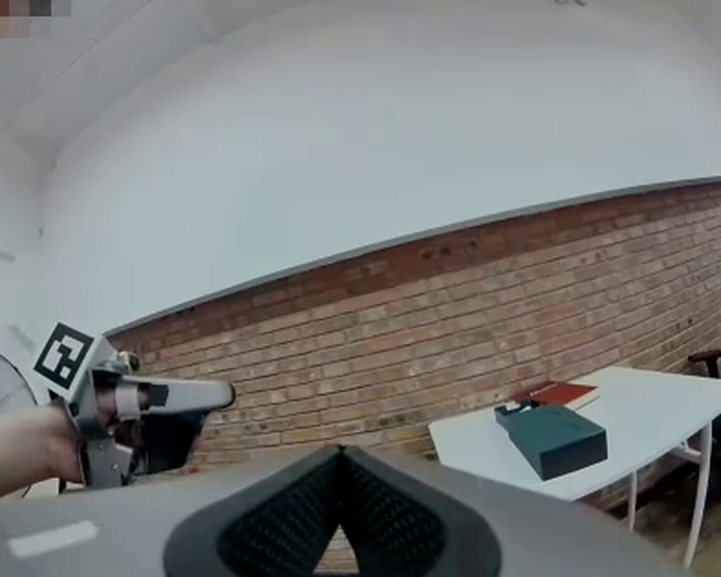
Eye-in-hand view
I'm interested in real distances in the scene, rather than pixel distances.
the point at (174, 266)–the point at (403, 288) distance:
97.9 centimeters
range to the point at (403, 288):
106.9 centimeters
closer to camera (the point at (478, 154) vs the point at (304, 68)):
the point at (478, 154)
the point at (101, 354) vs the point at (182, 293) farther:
the point at (182, 293)
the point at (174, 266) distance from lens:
106.3 centimeters
